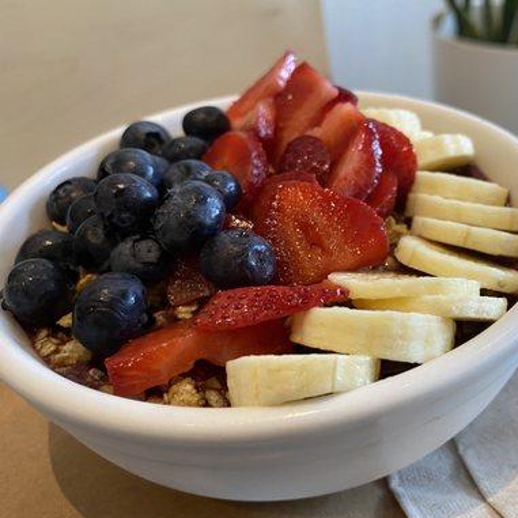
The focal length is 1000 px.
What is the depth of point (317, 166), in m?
0.226
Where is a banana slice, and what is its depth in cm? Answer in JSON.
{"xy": [374, 333], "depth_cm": 19.0}
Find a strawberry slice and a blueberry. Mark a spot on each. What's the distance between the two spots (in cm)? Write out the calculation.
Strawberry slice: pixel (186, 351), depth: about 19.4 cm
Blueberry: pixel (110, 312), depth: about 19.3 cm
Difference in the image plane: about 1.7 cm
Depth difference = 19.4 - 19.3 = 0.1 cm
Straight-line distance = sqrt(difference in the image plane^2 + depth difference^2) = sqrt(1.7^2 + 0.1^2) = 1.7 cm
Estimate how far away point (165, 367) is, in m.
0.193
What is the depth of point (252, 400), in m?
0.181
